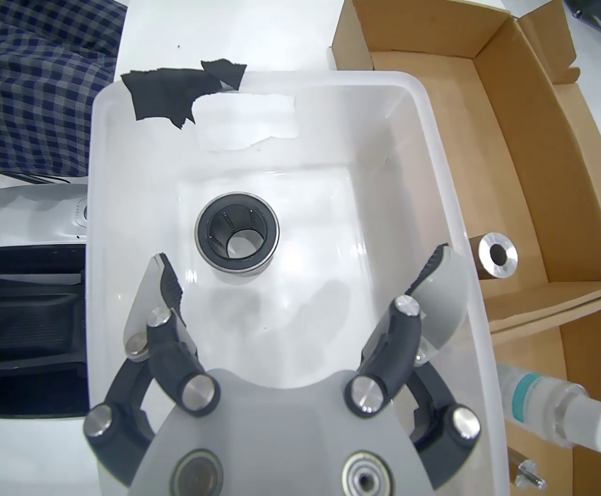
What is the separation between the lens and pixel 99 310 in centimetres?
10.1

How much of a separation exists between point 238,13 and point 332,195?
0.842 ft

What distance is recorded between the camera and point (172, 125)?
146mm

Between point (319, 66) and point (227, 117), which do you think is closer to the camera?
point (227, 117)

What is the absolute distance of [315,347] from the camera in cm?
19.3

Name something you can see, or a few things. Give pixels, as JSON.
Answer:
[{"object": "black bearing", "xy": [237, 238]}, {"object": "clear bin", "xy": [404, 140]}]

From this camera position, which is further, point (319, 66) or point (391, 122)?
point (319, 66)

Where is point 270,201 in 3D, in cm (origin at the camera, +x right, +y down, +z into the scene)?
(-2.1, -3.5, 21.5)

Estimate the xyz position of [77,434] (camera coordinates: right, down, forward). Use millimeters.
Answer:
(-366, 336, 341)

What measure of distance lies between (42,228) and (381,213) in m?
0.568

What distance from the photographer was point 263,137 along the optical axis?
0.174 metres

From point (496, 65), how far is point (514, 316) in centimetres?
30.7

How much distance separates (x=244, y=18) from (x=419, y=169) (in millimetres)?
288

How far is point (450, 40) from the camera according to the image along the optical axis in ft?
0.824

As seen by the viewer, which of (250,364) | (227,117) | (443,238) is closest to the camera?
(443,238)

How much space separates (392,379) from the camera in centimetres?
6.6

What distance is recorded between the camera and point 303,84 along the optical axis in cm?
13.3

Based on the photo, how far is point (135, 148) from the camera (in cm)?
14.7
